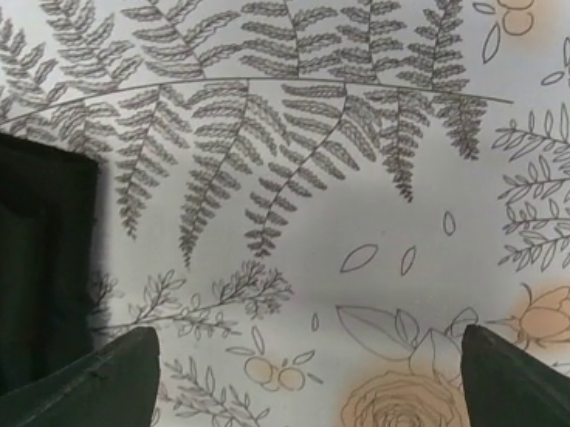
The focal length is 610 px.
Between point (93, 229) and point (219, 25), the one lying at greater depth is point (93, 229).
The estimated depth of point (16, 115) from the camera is 7.0 in.
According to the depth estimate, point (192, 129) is 6.6 in from the camera.
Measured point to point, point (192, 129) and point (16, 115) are 2.1 in apart.
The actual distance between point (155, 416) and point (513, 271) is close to 4.9 in.
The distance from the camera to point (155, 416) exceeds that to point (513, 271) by 1.6 in.
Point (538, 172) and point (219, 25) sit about 3.5 in from each other.
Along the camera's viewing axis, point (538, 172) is 5.9 in out.
